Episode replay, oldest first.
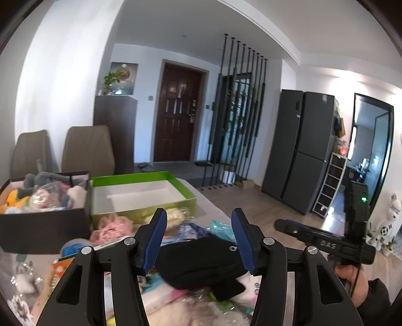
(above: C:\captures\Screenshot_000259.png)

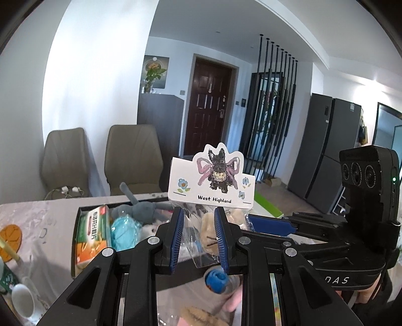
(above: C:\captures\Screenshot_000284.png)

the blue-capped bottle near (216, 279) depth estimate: 0.27 meters
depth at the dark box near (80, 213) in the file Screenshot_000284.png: 0.29 meters
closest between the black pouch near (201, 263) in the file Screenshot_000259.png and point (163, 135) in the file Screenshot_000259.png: The black pouch near (201, 263) in the file Screenshot_000259.png
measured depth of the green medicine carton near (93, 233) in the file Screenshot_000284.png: 0.24 meters
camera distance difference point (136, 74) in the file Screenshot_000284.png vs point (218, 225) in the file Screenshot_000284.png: 0.85 meters
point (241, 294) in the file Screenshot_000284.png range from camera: 0.23 meters
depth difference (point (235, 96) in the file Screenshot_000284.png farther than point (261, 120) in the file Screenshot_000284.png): 0.68 meters
